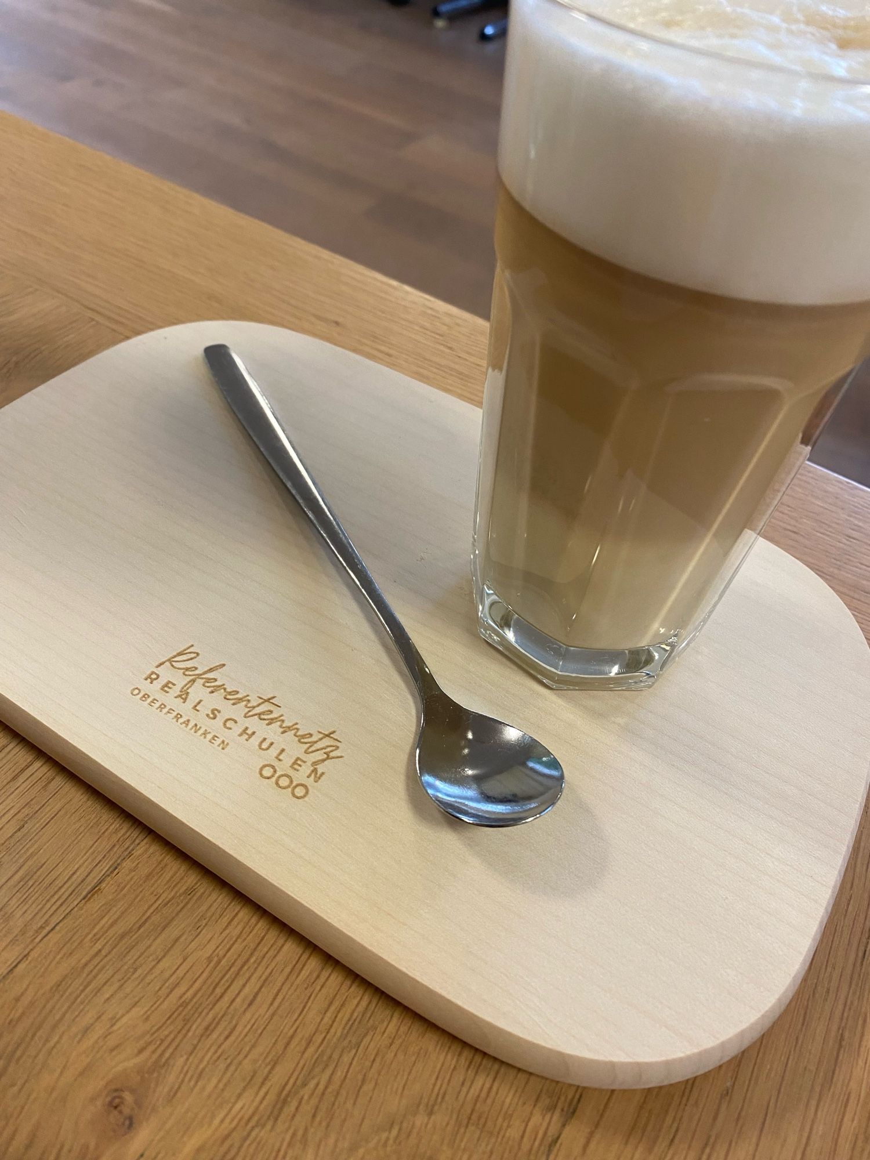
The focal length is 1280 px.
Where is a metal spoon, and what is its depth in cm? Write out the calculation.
Position in the image: (448, 731)
Edges: (207, 348), (521, 821)
Size in pixels = sqrt((521 - 207)**2 + (821 - 348)**2) = 568 px
Actual size ~ 13.5 cm
Depth = focal length * actual size / size in pixels = 1280 * 13.5 / 568 = 30.4 cm
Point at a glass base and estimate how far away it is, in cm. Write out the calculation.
Position in the image: (568, 656)
Edges: (478, 626), (654, 677)
Size in pixels = sqrt((654 - 478)**2 + (677 - 626)**2) = 183 px
Actual size ~ 4.8 cm
Depth = focal length * actual size / size in pixels = 1280 * 4.8 / 183 = 33.6 cm
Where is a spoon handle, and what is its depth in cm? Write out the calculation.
Position in the image: (307, 496)
Edges: (210, 347), (432, 691)
Size in pixels = sqrt((432 - 210)**2 + (691 - 347)**2) = 409 px
Actual size ~ 11.8 cm
Depth = focal length * actual size / size in pixels = 1280 * 11.8 / 409 = 36.9 cm
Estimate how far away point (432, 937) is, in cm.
27.3
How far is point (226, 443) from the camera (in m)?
0.377
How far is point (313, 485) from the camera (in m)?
0.363
